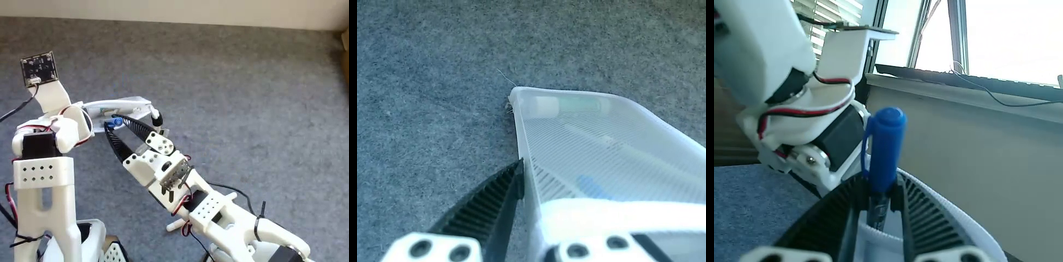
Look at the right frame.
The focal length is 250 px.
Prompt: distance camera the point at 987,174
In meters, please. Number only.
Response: 0.479

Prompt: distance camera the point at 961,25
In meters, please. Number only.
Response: 0.718

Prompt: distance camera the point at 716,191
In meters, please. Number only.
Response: 0.413

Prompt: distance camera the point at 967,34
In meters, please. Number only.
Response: 0.728

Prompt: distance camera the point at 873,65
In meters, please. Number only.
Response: 0.741

